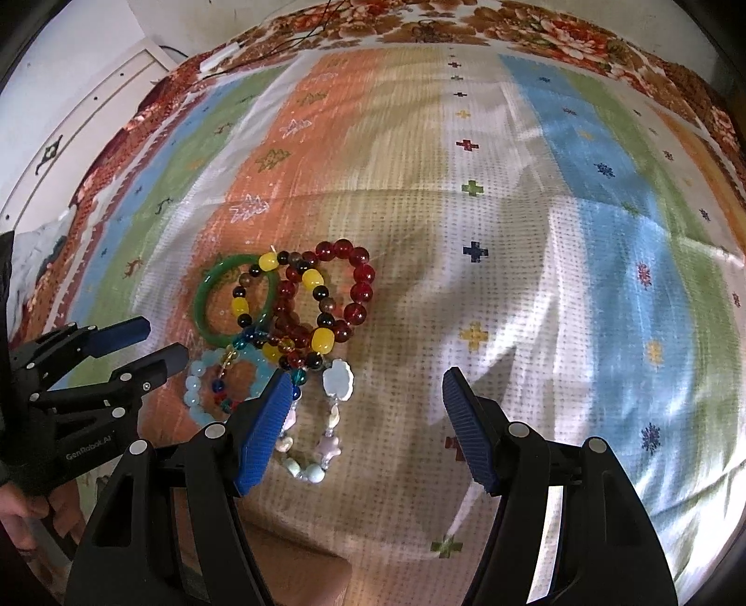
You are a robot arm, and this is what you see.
Q: Set the gripper width for the white charm at column 338, row 377: how wide is it?
A: About 1.7 cm
